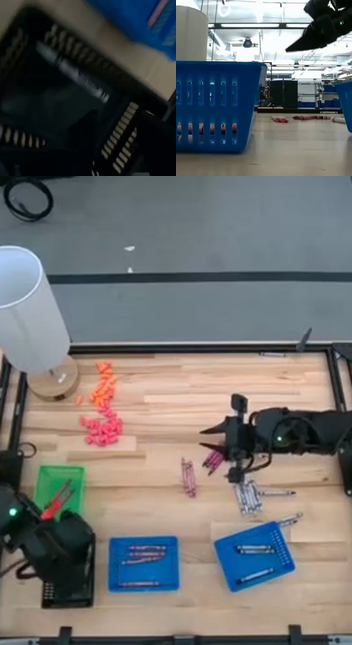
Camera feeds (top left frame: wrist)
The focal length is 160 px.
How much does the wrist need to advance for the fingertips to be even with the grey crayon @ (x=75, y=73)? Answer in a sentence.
For the fingertips to be even with the grey crayon @ (x=75, y=73), the arm must advance 0.064 metres.

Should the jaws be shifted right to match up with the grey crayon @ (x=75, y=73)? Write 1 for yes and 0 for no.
0

